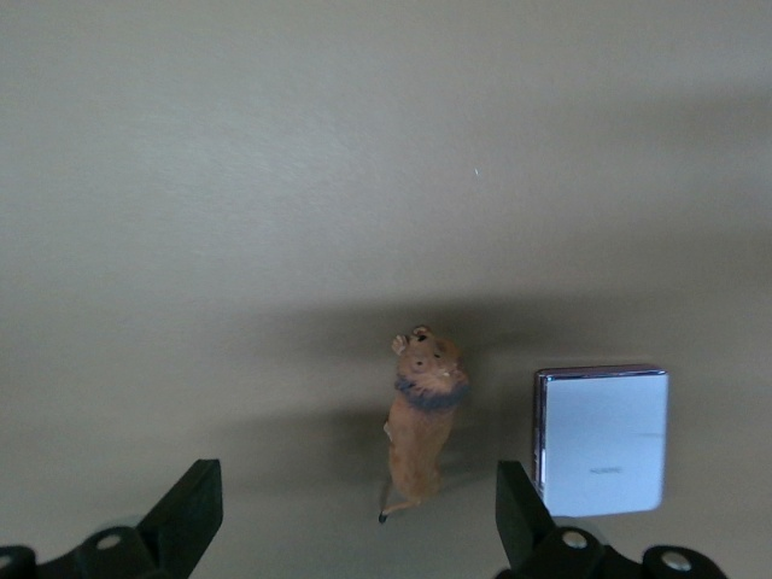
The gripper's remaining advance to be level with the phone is 0.11 m.
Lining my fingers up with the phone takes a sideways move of 0.13 m to the right.
